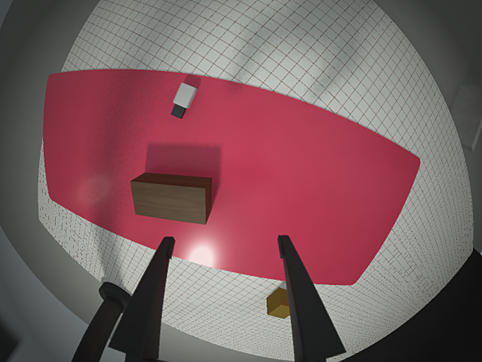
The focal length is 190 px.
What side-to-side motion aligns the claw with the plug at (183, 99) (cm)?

Left by 4.1 centimeters.

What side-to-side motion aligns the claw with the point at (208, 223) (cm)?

Left by 2.6 centimeters.

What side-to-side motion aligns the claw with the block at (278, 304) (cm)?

Right by 6.2 centimeters.

